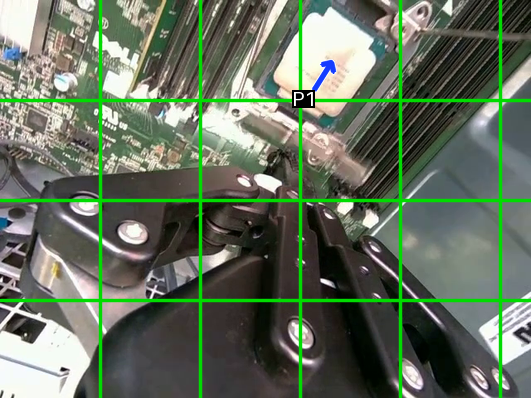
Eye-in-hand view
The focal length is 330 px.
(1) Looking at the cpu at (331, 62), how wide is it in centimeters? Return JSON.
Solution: {"value_cm": 4.3}
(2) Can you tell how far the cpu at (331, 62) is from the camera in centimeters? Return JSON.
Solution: {"value_cm": 17.1}
